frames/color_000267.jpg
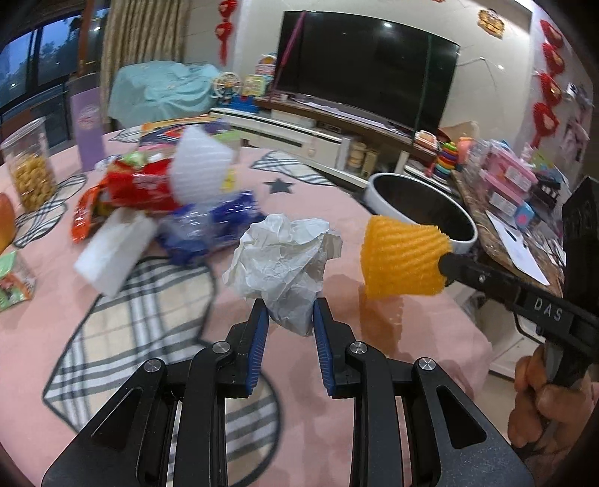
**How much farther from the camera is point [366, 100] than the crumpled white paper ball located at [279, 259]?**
104.2 cm

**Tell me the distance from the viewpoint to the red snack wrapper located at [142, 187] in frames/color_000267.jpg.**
16.0 cm

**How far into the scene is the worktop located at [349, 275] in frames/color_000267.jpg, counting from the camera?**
21.2 cm

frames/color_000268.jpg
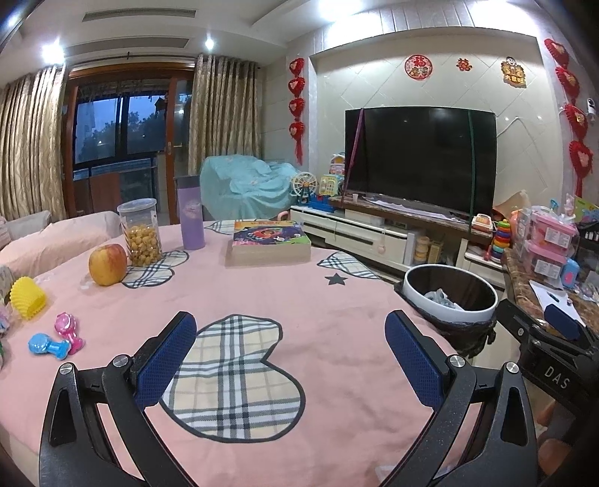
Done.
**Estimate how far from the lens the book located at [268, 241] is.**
50.2 cm

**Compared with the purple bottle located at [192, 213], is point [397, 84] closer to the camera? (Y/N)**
N

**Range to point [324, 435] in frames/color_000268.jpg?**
14.8 cm

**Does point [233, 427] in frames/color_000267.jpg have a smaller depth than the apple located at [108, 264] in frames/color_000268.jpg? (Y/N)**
Y

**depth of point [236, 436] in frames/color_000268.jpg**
14.4 cm

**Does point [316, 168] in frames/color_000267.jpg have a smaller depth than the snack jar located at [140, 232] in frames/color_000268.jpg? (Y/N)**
N

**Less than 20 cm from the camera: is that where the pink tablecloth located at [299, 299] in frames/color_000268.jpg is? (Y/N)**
N

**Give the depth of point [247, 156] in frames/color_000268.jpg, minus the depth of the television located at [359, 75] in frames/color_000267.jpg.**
137.5 cm

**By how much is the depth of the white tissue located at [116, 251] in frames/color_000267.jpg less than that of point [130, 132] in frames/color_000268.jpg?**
258.8 cm

